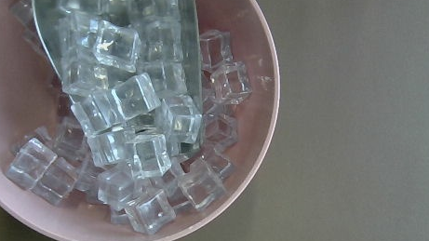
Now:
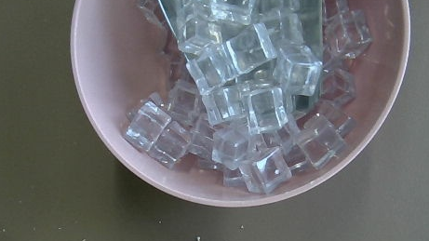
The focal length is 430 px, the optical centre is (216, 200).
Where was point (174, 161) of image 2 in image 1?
[60, 198]
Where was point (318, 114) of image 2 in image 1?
[203, 157]
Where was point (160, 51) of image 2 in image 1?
[49, 84]
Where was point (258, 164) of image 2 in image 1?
[142, 206]
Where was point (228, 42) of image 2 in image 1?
[112, 89]
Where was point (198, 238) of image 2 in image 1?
out of view
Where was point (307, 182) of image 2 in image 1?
[188, 227]
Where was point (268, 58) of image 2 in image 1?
[150, 108]
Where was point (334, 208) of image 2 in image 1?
[221, 239]
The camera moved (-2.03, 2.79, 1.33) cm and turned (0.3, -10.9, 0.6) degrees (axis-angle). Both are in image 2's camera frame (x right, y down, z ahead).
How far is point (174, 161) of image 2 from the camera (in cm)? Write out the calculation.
Same point in image 1: (60, 198)
Lens distortion: small
Without the rotation = (60, 198) rotated by (-0.3, 10.9, -0.6) degrees = (148, 201)
Parallax in y = 201 - 161 = 40 px
Pixels from centre = 201 - 200 = 1 px
Depth = (focal length · move down - pixels from centre · move ahead) / parallax = (430 · 2.79 - 1 · 1.33) / 40 = (1199.7 - 1.33) / 40 = 1198.37 / 40 = 30.0 cm
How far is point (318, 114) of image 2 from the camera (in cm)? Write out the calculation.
Same point in image 1: (203, 157)
Lens distortion: small
Without the rotation = (203, 157) rotated by (-0.3, 10.9, -0.6) degrees = (285, 158)
Parallax in y = 158 - 114 = 44 px
Pixels from centre = 158 - 200 = -42 px
Depth = (focal length · move down - pixels from centre · move ahead) / parallax = (430 · 2.79 - (-42) · 1.33) / 44 = (1199.7 - (-55.86)) / 44 = 1255.56 / 44 = 28.5 cm
